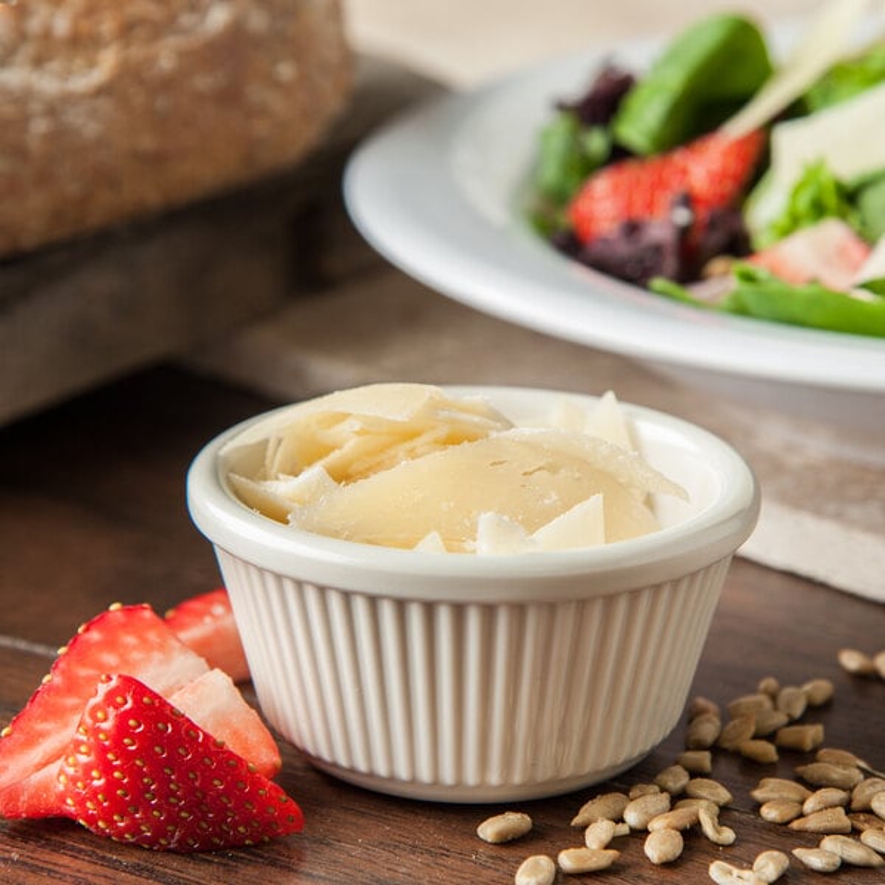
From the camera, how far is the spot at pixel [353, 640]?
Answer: 322mm
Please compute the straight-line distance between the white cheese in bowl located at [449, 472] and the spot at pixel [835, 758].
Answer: 75mm
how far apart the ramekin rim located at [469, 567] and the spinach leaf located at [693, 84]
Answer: 258mm
